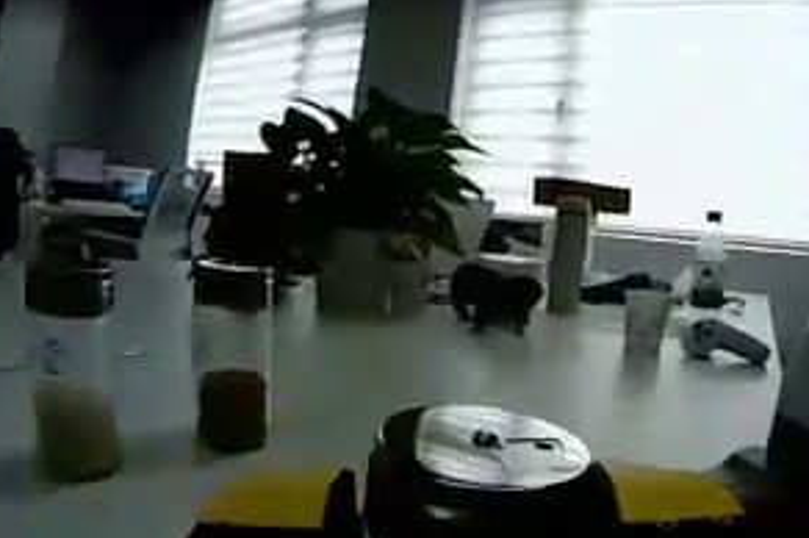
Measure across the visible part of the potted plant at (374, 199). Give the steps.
True size ~ 30.3 cm
Edge pixels: (289, 223), (463, 176)
Apparent size = sqrt((463 - 289)**2 + (223 - 176)**2) = 180 px
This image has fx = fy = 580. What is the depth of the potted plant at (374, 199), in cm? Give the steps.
Distance from the camera = focal length * true size / apparent size = 580 * 30.3 / 180 = 97.6 cm
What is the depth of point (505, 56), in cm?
267.6
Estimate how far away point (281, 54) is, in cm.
350.1
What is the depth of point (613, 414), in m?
0.505
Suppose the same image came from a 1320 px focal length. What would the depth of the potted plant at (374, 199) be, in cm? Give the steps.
Distance from the camera = focal length * true size / apparent size = 1320 * 30.3 / 180 = 222.2 cm
